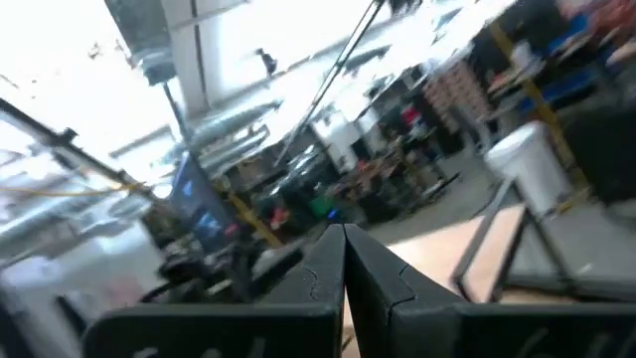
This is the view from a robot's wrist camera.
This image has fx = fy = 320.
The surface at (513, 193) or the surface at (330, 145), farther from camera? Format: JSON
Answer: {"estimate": "surface at (330, 145)"}
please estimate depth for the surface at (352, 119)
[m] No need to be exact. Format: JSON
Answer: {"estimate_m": 4.9}
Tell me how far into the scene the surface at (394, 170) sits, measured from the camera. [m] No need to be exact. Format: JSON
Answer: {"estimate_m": 4.6}
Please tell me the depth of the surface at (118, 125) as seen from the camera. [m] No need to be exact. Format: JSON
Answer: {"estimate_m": 3.8}
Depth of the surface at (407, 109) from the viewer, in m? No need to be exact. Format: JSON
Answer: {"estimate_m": 4.5}
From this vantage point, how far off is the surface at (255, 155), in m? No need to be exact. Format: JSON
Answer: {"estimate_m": 4.9}
